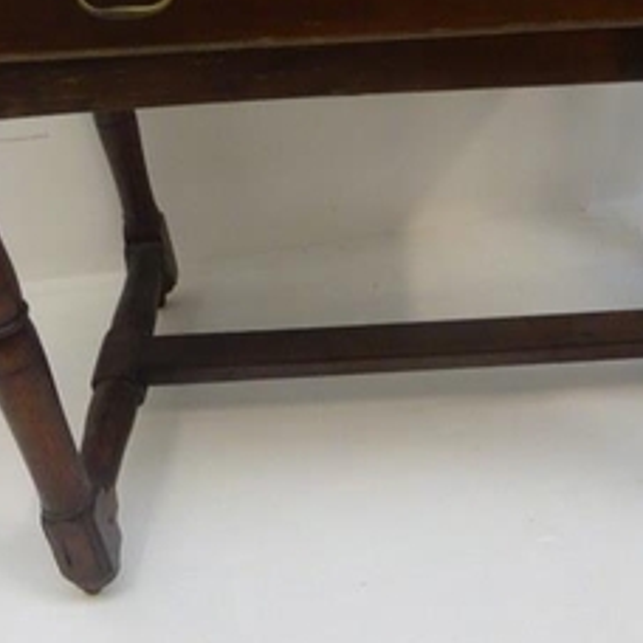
For a two-finger grasp, how wide is the table foot at (88,542)? Tell me briefly.
The table foot at (88,542) measures 0.06 metres across.
